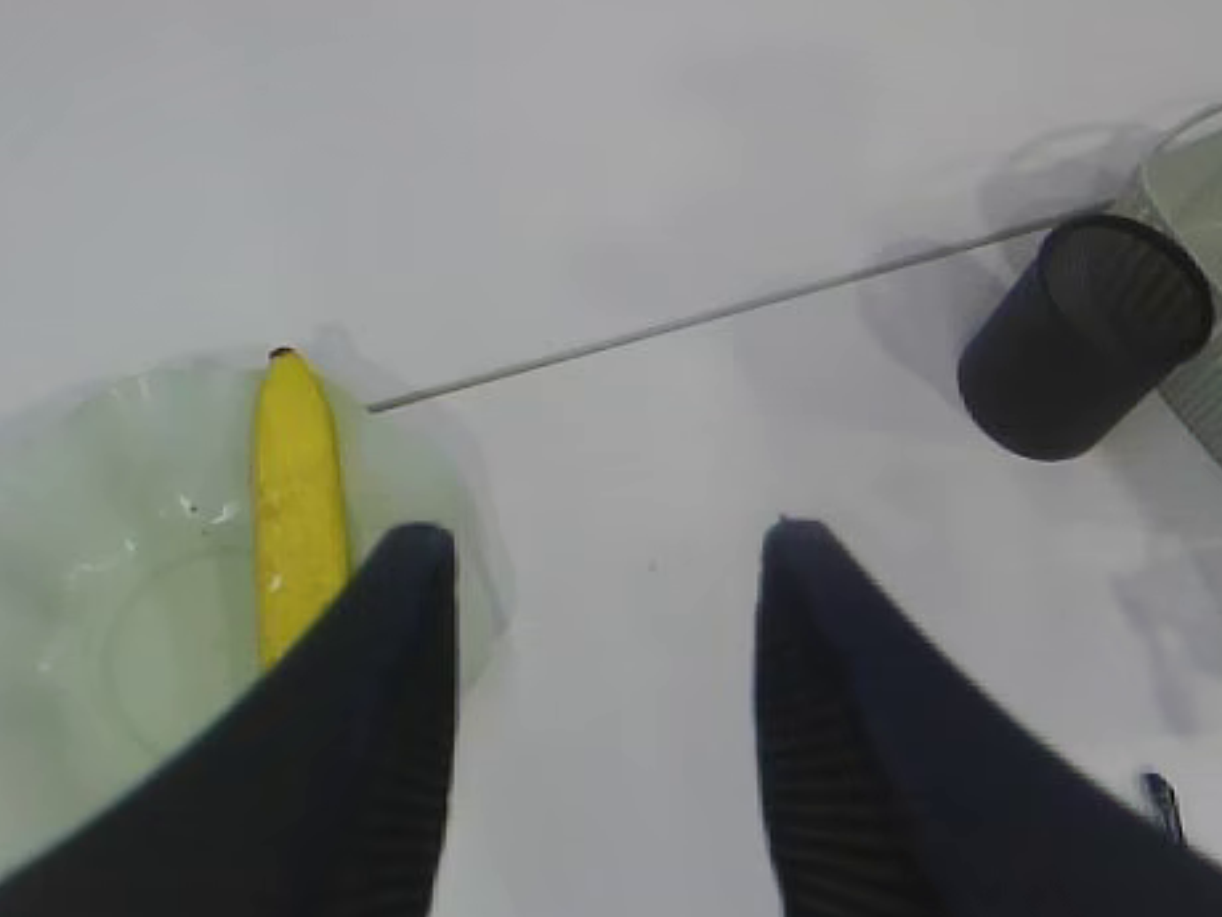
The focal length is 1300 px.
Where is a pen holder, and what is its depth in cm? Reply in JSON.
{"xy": [1077, 376], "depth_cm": 60.2}
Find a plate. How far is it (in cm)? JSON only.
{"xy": [57, 665], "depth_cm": 53.3}
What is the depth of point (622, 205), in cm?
71.6
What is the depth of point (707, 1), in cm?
81.3
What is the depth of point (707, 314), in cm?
68.5
